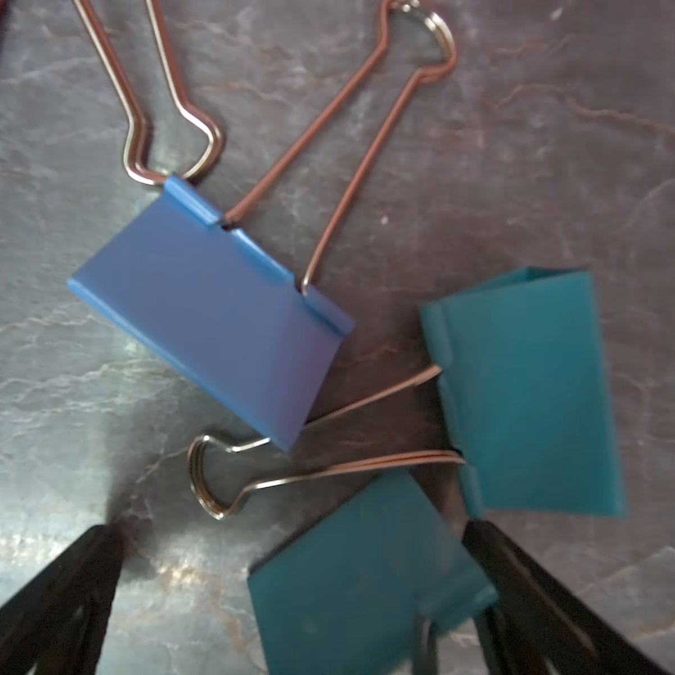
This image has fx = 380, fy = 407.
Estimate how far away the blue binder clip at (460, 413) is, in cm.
8.8
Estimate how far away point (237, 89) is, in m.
0.089
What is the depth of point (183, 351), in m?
0.073
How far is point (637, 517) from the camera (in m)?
0.108
